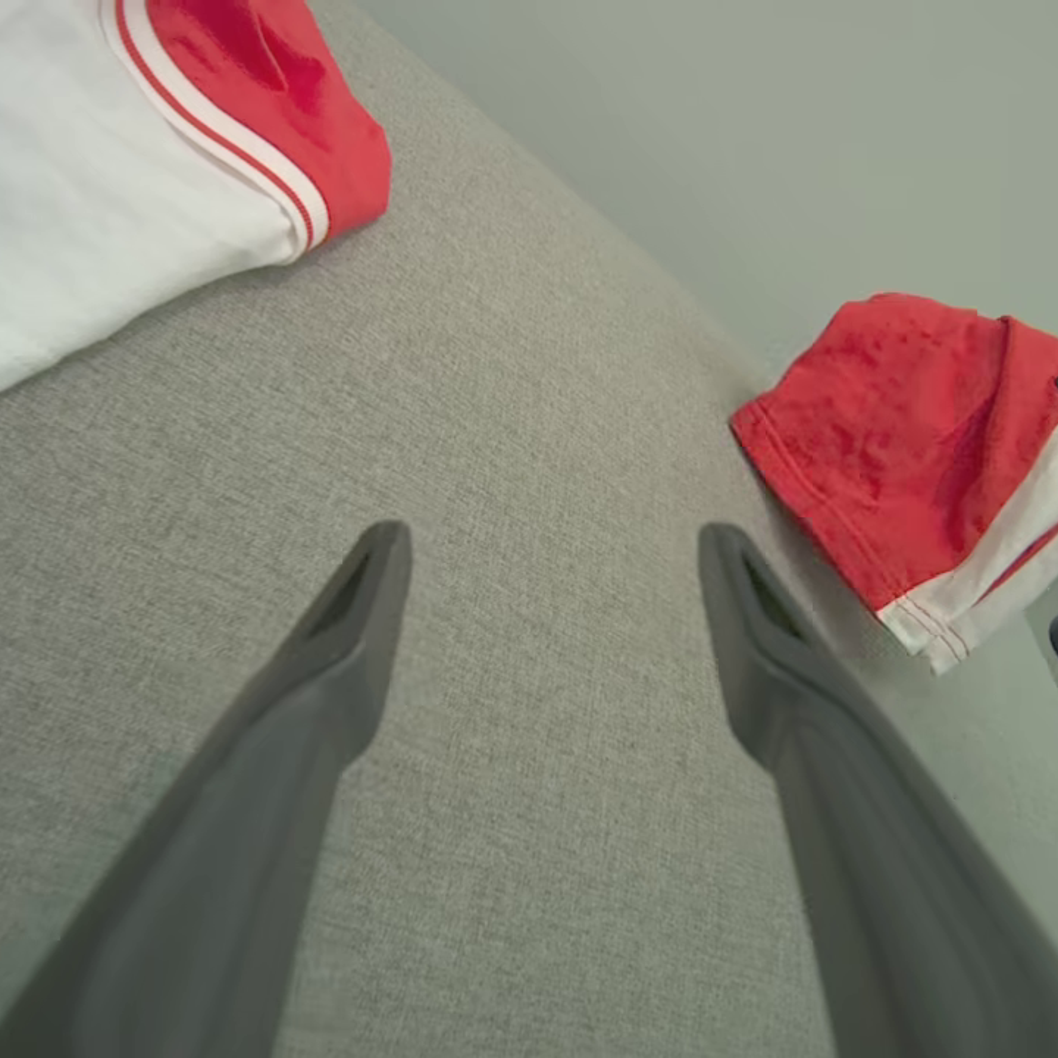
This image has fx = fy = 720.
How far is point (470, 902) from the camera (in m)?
0.18
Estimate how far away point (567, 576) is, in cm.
23.0
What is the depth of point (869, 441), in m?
0.33
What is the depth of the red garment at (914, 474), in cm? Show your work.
Real size ≈ 14.4 cm
Edge pixels: (828, 557), (1056, 339)
Size in pixels = √((1056 − 828)² + (557 − 339)²) = 315 px
Depth = focal length × real size ÷ size in pixels = 720 × 14.4 ÷ 315 = 32.9 cm
